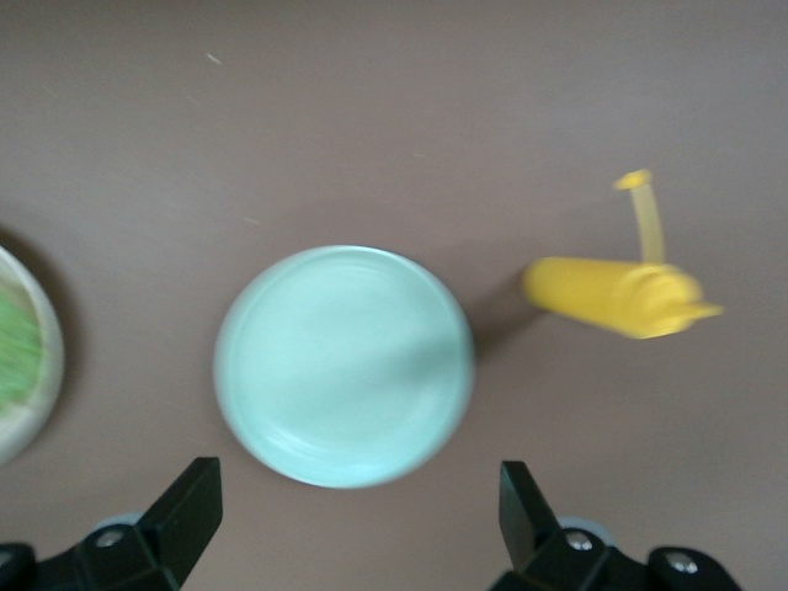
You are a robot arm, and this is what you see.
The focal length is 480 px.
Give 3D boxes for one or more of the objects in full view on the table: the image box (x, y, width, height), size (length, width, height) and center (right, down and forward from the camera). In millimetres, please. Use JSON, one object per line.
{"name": "yellow squeeze bottle", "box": [522, 170, 201, 169], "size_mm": [154, 89, 155], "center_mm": [189, -42, 360]}
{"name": "light turquoise plate", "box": [214, 246, 260, 242], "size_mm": [203, 202, 24], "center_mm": [-35, 59, 397]}

